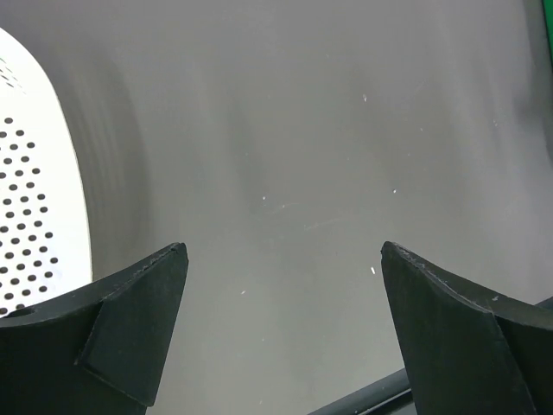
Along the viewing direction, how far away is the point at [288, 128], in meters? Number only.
0.337
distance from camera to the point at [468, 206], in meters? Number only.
0.399
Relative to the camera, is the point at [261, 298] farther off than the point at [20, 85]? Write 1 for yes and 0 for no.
1
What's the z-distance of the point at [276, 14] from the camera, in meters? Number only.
0.335
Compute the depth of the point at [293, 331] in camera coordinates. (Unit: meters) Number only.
0.337
